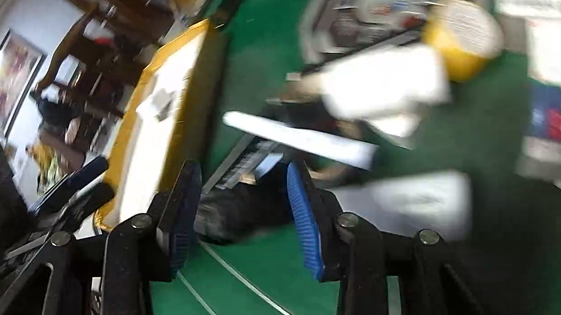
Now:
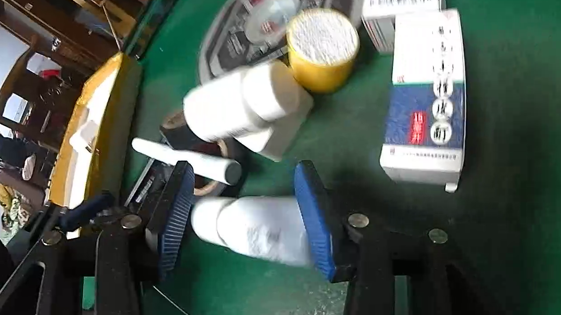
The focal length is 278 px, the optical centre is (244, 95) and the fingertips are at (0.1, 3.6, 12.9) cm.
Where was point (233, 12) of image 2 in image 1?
out of view
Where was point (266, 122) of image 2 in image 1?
[420, 106]
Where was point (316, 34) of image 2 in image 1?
[468, 24]
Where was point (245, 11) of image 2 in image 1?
out of view
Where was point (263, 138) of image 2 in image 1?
[408, 123]
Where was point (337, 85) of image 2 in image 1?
[472, 77]
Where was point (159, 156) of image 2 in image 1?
[265, 132]
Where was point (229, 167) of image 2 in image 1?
[369, 150]
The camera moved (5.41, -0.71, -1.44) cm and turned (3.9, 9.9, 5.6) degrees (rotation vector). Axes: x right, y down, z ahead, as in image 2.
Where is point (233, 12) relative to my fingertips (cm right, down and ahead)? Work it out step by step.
Same point in image 1: out of view, so can't triangulate
Depth: about 30.1 cm
Right of the camera: about -1.3 cm
Down from the camera: about -9.2 cm
Offset = (right, down, depth) - fingertips = (-1.3, -9.2, 30.1) - (0.1, 3.6, 12.9) = (-1.4, -12.8, 17.2) cm
Between the fingers? no
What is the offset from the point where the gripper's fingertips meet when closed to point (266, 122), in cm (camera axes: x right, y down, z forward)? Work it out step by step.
Same point in image 1: (420, 106)
Lens distortion: too large to triangulate
Depth: about 14.5 cm
Right of the camera = (x - centre x) * depth / focal length = (266 - 244) * 14.5 / 278 = 1.1 cm
Down from the camera = (y - centre y) * depth / focal length = (122 - 95) * 14.5 / 278 = 1.4 cm
Offset = (right, down, depth) - fingertips = (1.1, 1.4, 14.5) - (0.1, 3.6, 12.9) = (1.0, -2.2, 1.6) cm
Between the fingers? no
